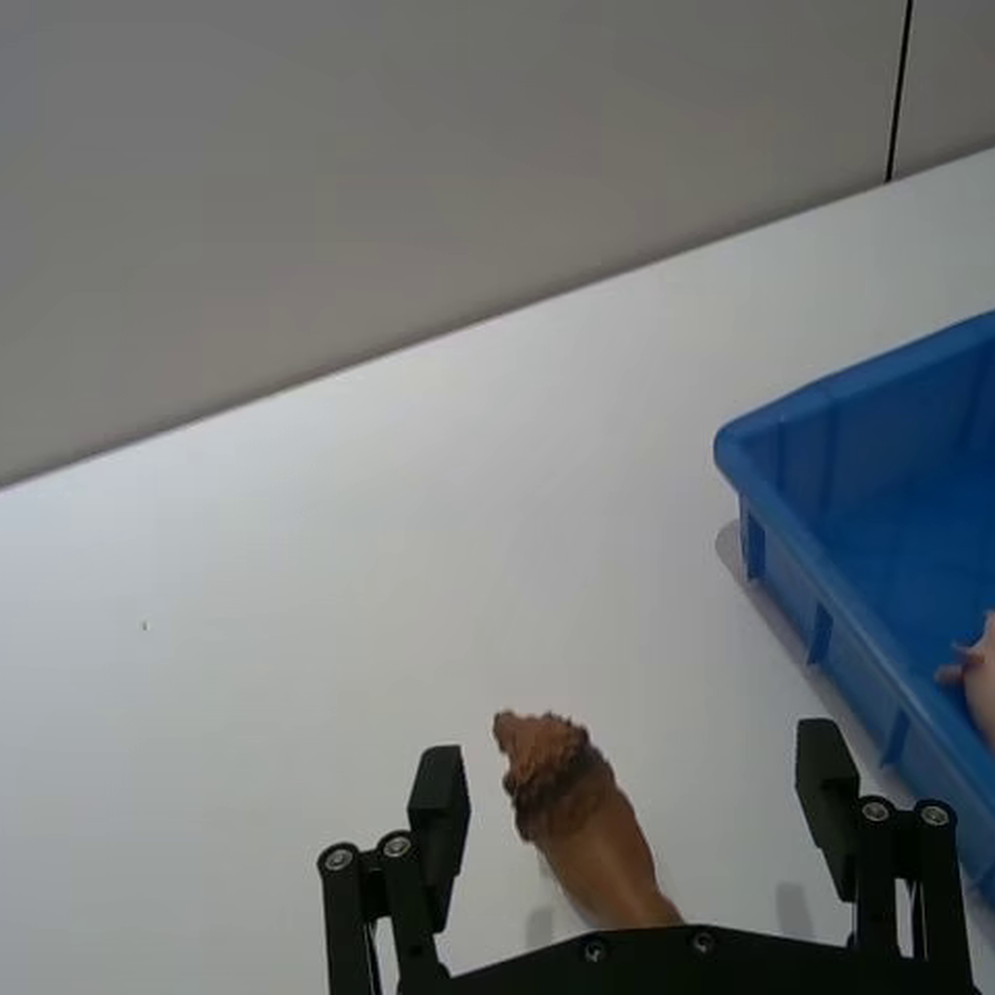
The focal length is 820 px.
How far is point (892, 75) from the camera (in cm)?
51.1
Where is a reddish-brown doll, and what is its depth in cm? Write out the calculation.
Position in the image: (571, 815)
Endpoints: (530, 844), (629, 801)
Apparent span = sqrt((629 - 530)^2 + (844 - 801)^2) = 108 px
Real span ≈ 3.1 cm
Depth = focal length * real span / apparent span = 820 * 3.1 / 108 = 23.5 cm
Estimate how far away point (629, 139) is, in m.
0.471
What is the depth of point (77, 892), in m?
0.281
